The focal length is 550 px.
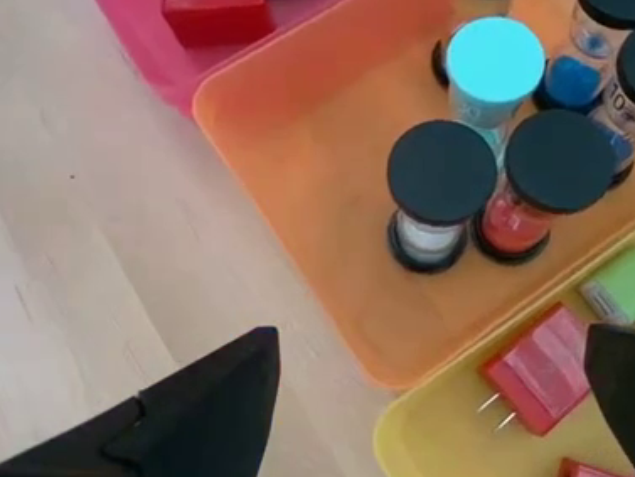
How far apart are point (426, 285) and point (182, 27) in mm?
221

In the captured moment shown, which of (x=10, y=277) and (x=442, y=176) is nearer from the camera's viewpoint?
(x=442, y=176)

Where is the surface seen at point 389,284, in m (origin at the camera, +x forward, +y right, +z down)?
(0.318, 0.043, 0.027)

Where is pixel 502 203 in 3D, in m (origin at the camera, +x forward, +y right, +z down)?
(0.274, 0.096, -0.018)

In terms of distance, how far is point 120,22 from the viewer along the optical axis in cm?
38.9

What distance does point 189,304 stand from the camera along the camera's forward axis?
331mm

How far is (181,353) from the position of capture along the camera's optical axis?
0.323 m

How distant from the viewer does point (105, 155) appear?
1.199ft

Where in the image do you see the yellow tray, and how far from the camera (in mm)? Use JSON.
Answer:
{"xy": [442, 462], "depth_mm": 285}

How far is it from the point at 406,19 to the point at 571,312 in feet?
0.651

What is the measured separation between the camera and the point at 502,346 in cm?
28.5

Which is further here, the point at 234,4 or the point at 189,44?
the point at 189,44

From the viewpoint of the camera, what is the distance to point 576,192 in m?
0.216

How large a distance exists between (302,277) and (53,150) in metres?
0.181

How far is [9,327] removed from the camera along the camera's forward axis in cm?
34.1

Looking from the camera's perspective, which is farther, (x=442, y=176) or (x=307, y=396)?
(x=307, y=396)

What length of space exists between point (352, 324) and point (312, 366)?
0.033 metres

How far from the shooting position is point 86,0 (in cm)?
40.1
